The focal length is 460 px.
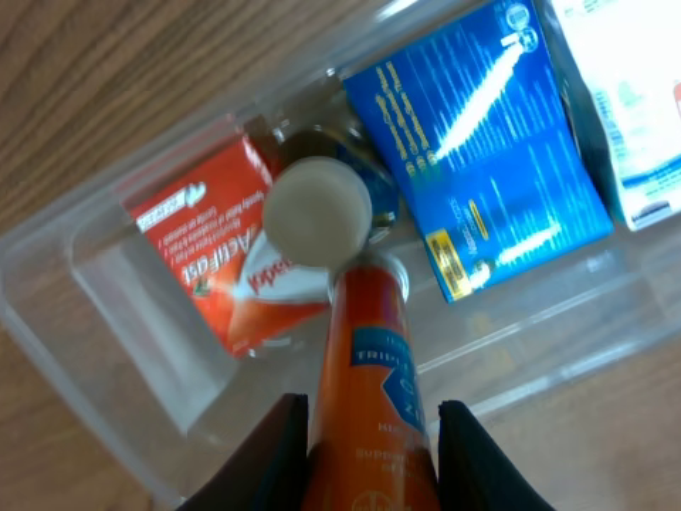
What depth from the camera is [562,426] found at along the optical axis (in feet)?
0.906

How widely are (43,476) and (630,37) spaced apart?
1.381 feet

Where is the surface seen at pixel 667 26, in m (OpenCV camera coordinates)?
(0.119, -0.084, 0.159)

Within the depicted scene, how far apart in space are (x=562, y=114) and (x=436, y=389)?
0.563 ft

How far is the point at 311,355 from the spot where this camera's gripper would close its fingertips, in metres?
0.183

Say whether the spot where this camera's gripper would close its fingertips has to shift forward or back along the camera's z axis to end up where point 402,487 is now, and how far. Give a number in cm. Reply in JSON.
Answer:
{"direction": "back", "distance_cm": 2.0}

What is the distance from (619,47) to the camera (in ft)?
0.531

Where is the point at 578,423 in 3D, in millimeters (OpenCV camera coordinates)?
(147, 104, 274)

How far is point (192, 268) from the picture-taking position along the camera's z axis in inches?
8.90

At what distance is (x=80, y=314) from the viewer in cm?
28.1

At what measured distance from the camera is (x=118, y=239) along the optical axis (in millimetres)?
262

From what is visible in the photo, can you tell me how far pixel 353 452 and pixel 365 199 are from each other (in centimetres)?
6.9

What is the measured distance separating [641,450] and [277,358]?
237mm

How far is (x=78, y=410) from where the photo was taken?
305mm

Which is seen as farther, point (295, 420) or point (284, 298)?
point (284, 298)

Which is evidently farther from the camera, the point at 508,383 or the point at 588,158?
the point at 508,383

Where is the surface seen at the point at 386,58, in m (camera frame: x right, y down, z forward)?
(0.019, -0.078, 0.182)

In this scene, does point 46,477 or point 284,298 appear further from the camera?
point 46,477

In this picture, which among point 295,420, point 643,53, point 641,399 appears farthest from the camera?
point 641,399

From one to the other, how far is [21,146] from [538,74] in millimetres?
254

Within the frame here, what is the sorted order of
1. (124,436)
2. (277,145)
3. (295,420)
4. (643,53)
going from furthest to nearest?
(124,436)
(277,145)
(643,53)
(295,420)

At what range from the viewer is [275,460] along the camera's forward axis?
68 millimetres

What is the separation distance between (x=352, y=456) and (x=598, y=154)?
0.533 feet

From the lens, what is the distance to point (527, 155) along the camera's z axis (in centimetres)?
18.4

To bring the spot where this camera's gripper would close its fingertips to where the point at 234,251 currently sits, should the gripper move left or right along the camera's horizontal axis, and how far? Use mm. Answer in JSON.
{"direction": "left", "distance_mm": 55}

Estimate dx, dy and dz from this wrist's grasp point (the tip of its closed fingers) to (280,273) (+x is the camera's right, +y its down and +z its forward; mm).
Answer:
(-34, -26, 128)

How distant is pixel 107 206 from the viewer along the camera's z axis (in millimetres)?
256
